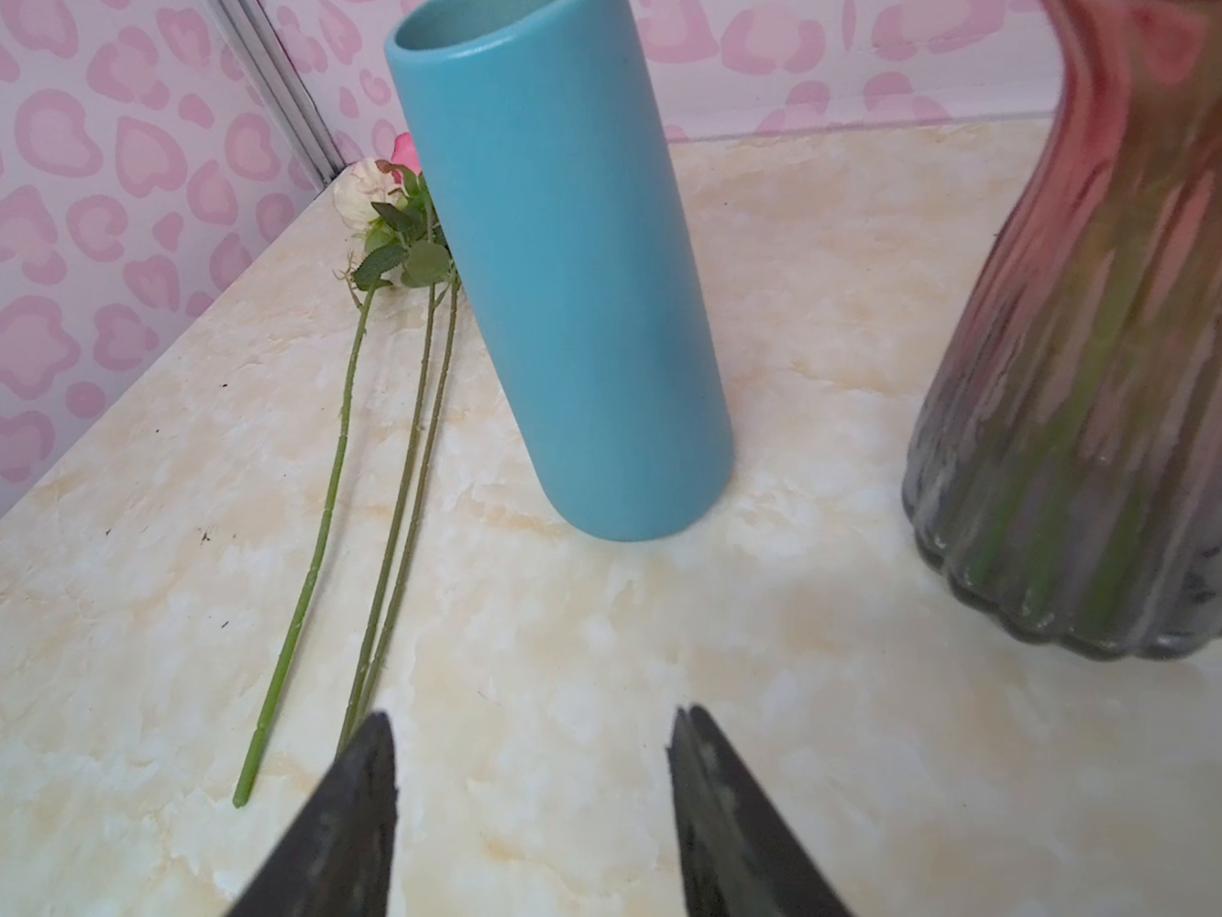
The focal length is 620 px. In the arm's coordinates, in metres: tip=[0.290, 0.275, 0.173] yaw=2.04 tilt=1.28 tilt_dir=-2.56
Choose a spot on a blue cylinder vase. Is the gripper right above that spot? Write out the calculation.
Blue cylinder vase: pixel (519, 71)
Going straight down, the gripper lands at: (694, 916)
Offset right in the image ~ 0.015 m (as if seen from straight overhead; perspective puts the point's pixel left of the landing spot)
Offset up in the image ~ 0.136 m
Image right, in the arm's axes = (cos(yaw), sin(yaw)) = (cos(2.04), sin(2.04)) = (-0.452, 0.892)
Image up, in the arm's axes = (-sin(yaw), cos(yaw)) = (-0.892, -0.452)
Move = offset right * image right + offset up * image up = 0.015 * (-0.452, 0.892) + 0.136 * (-0.892, -0.452) = (-0.128, -0.048) m
New position = tip + move = (0.290, 0.275) + (-0.128, -0.048) = (0.162, 0.227) m
Length of the move = sqrt((-0.128)**2 + (-0.048)**2) = 0.137 m
Lined up (within 0.02 m)? 0.137 >= 0.02, so no
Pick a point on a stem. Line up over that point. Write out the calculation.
Stem: pixel (292, 636)
Going straight down, the gripper lands at: (694, 916)
Offset right in the image ~ -0.187 m
Offset up in the image ~ 0.117 m
Image right, in the arm's axes = (cos(yaw), sin(yaw)) = (cos(2.04), sin(2.04)) = (-0.452, 0.892)
Image up, in the arm's axes = (-sin(yaw), cos(yaw)) = (-0.892, -0.452)
Move = offset right * image right + offset up * image up = -0.187 * (-0.452, 0.892) + 0.117 * (-0.892, -0.452) = (-0.020, -0.220) m
New position = tip + move = (0.290, 0.275) + (-0.020, -0.220) = (0.270, 0.055) m
Length of the move = sqrt((-0.020)**2 + (-0.220)**2) = 0.221 m
Lined up already (within 0.02 m)? 0.221 >= 0.02, so no
